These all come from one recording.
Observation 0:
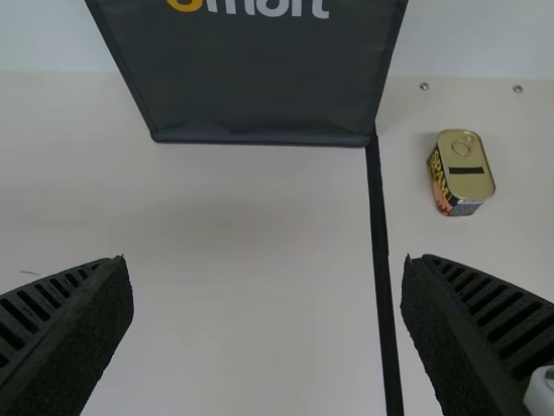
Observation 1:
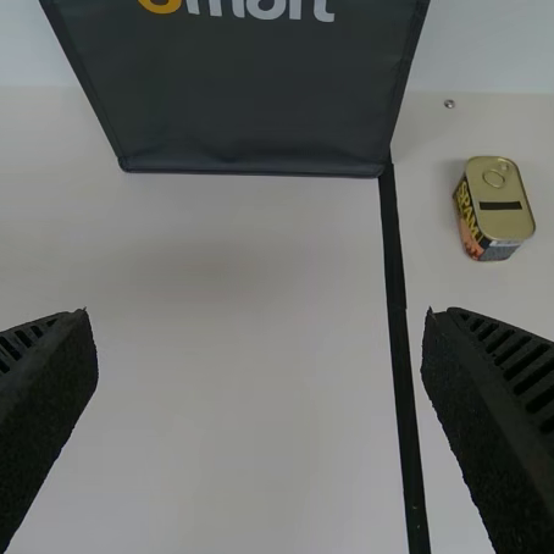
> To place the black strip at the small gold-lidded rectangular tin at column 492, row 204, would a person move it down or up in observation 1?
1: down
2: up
2
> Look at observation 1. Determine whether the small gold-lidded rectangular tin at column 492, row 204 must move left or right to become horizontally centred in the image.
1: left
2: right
1
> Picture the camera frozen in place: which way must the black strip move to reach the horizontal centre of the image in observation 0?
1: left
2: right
1
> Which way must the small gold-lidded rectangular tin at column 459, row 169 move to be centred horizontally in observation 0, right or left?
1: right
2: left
2
